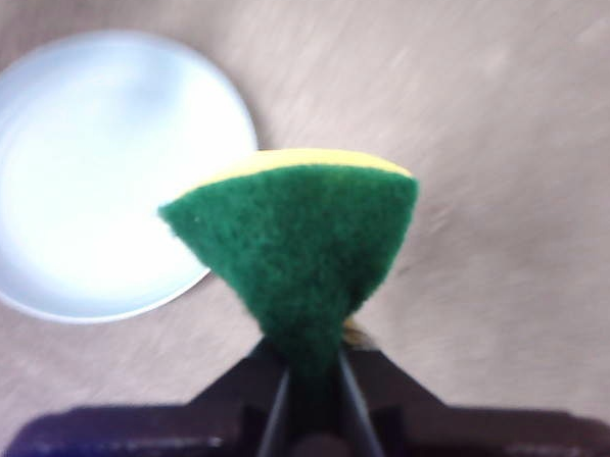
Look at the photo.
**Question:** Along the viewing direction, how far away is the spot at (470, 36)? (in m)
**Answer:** 0.362 m

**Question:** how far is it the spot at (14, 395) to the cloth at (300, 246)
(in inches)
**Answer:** 11.4 in

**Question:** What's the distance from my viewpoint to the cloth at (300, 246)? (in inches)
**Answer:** 3.7 in

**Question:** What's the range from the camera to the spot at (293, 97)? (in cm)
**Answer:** 34.8 cm

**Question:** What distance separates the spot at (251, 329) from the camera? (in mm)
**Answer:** 305 mm

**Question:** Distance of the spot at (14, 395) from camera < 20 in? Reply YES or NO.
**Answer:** YES

